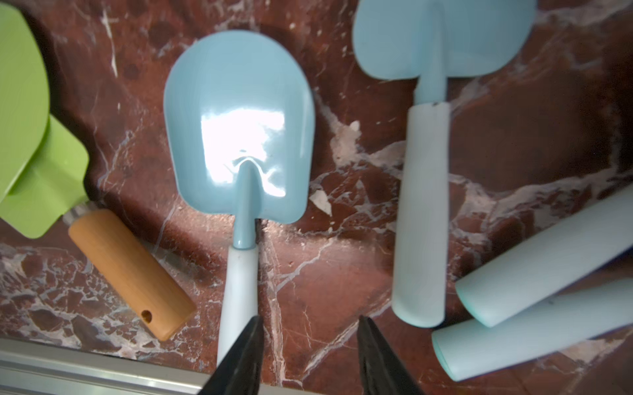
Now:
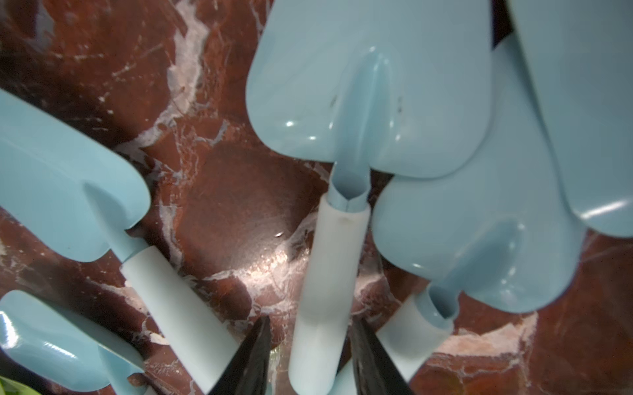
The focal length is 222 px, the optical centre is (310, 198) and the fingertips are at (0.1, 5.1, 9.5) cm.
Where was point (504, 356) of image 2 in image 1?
[578, 362]
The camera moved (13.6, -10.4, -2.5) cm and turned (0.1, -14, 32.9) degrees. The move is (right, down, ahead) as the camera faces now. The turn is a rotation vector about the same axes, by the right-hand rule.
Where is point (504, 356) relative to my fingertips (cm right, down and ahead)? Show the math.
Match in image 1: (578, 362)
Lens distortion: small
With the camera's turn undone = (578, 362) rotated by (-0.1, 14, -32.9) degrees = (864, 165)
Parallax in x = 864 - 504 = 360 px
Pixels from centre = 864 - 310 = 554 px
Depth = (focal length * move right - pixels from centre * move ahead) / parallax = (222 * 13.6 - 554 * (-2.5)) / 360 = (3019.2 - (-1385)) / 360 = 4404.2 / 360 = 12.2 cm
Right of the camera ≈ 10.7 cm
Down from the camera ≈ 8.1 cm
From the fingertips = (right, down, depth) - fingertips = (10.7, 8.1, 12.2) - (0.1, 5.1, 9.5) = (10.6, 3.0, 2.7) cm
Between the fingers? no
